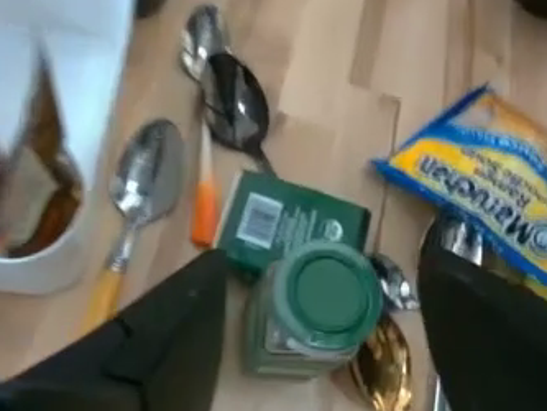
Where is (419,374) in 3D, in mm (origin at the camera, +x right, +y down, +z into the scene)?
(85, 97, 313)

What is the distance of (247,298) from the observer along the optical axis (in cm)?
30.9

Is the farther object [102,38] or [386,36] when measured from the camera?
[386,36]

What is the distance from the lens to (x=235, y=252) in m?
0.29

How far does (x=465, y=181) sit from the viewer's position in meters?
0.32

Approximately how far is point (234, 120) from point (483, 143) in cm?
16.0

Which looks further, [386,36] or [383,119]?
[386,36]

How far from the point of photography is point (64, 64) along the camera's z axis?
1.145 feet

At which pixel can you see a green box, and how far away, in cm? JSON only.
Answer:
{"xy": [270, 219], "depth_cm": 29.9}

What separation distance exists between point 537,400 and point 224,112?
28.8 centimetres

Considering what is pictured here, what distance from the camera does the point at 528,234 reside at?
30.4 centimetres

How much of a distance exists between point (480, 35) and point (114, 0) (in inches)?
11.78

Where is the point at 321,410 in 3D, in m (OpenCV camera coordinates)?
(0.026, 0.111, 0.295)

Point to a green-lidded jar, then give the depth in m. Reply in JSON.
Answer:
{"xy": [311, 306], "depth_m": 0.206}

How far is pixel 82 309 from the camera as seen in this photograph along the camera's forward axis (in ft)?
0.96

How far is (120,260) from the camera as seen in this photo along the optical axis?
11.94 inches

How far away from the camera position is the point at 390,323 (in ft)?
0.98

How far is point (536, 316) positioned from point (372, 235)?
0.886 feet

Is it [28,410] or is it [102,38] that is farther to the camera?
[102,38]
